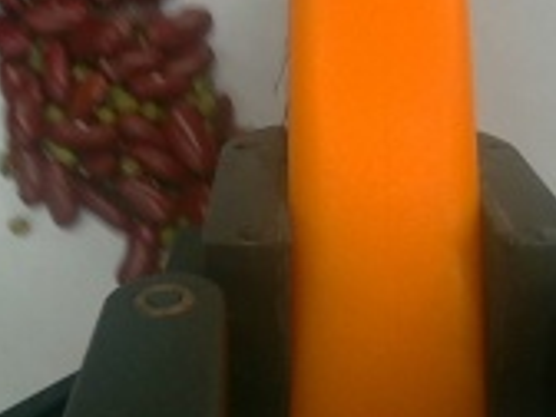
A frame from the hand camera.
**whether the spot at <193, 134> is farther from the viewer than the spot at <140, 302>
(yes/no)**
yes

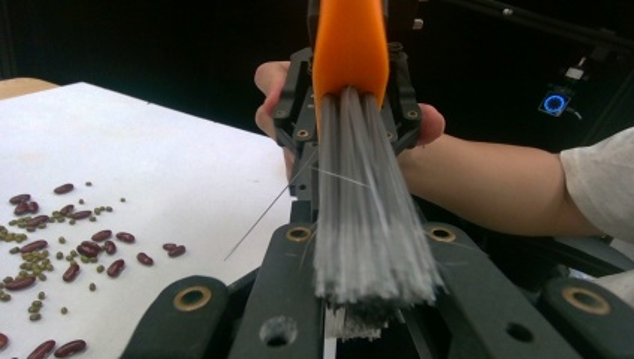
**whether the spot at <145, 301> is farther from the viewer than the spot at <154, 181>
(yes/no)**
no

